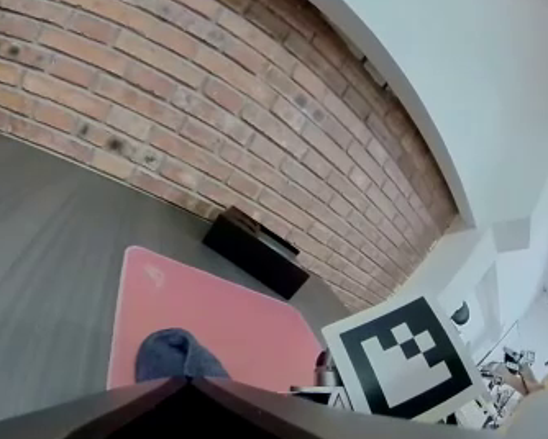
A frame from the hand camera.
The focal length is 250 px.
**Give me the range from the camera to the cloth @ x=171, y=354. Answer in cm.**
about 16.6 cm

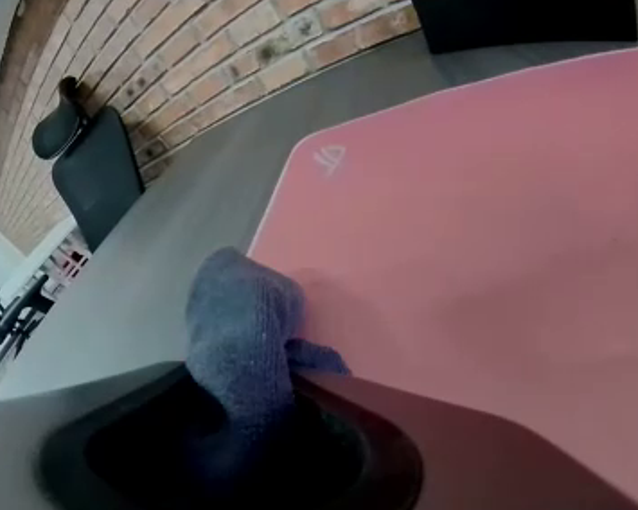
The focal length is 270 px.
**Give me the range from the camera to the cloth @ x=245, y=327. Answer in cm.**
about 8.5 cm

